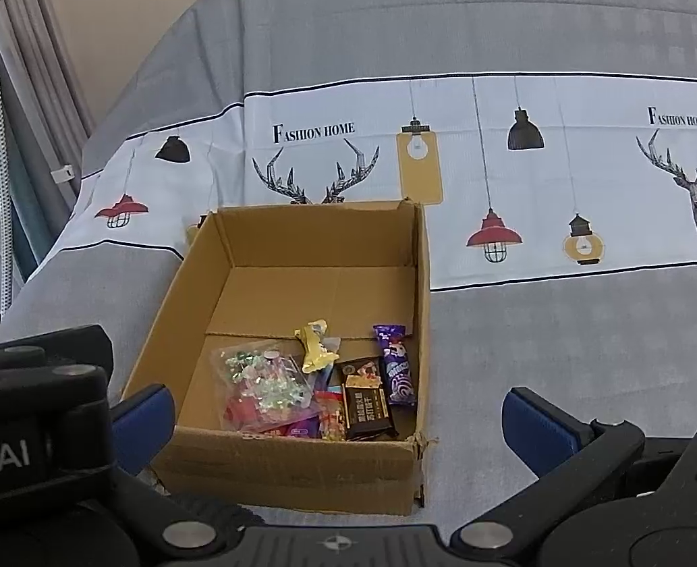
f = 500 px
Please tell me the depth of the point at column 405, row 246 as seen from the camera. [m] It's roughly 0.667 m from the lens.
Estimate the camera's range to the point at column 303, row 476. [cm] 43.0 cm or so.
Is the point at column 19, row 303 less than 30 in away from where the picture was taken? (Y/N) Y
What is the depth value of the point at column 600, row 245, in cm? Roughly 67.9 cm.
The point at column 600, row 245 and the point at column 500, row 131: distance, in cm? Looks like 22.6 cm.
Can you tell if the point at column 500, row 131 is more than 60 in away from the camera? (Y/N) N
